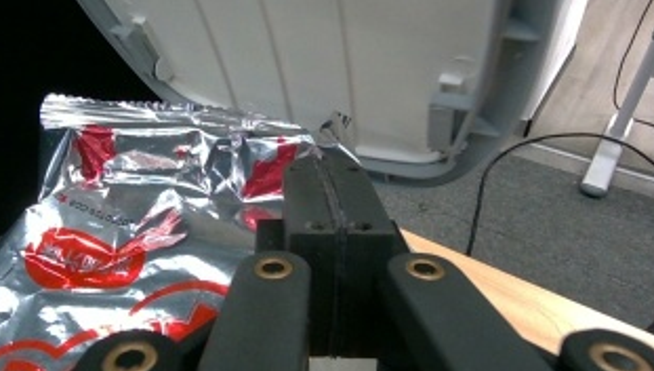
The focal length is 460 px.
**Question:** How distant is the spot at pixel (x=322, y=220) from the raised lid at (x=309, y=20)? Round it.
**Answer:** 0.1 meters

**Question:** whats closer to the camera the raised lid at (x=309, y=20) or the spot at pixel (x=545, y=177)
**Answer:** the raised lid at (x=309, y=20)

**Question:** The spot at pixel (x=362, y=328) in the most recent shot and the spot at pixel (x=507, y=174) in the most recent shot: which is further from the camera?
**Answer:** the spot at pixel (x=507, y=174) in the most recent shot

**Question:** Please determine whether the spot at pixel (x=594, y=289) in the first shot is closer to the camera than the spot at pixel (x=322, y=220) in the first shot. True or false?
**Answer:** false

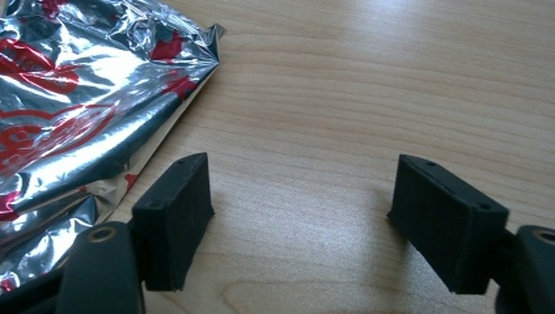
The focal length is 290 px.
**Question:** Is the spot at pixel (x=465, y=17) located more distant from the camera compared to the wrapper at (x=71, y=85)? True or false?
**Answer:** true

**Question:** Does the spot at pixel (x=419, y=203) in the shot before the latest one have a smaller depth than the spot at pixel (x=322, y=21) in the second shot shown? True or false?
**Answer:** false

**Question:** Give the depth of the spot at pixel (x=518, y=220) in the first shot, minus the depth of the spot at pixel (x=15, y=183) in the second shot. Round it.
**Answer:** 1.4 meters

